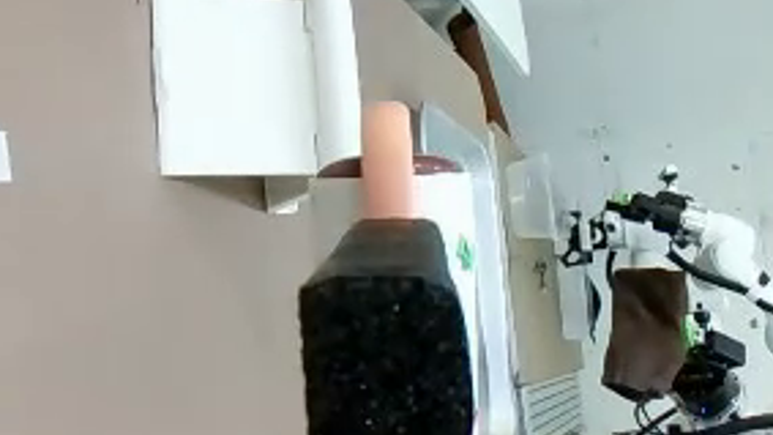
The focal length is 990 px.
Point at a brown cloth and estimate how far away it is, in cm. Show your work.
Position in the image: (648, 296)
Edge pixels: (641, 401), (652, 270)
Size in the image = sqrt((652 - 641)^2 + (401 - 270)^2) = 131 px
Physical size: about 15.0 cm
Depth = focal length * physical size / size in the image = 990 * 15.0 / 131 = 113.4 cm
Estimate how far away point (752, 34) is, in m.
3.871
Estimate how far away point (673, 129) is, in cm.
402.3
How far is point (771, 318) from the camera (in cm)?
207.4
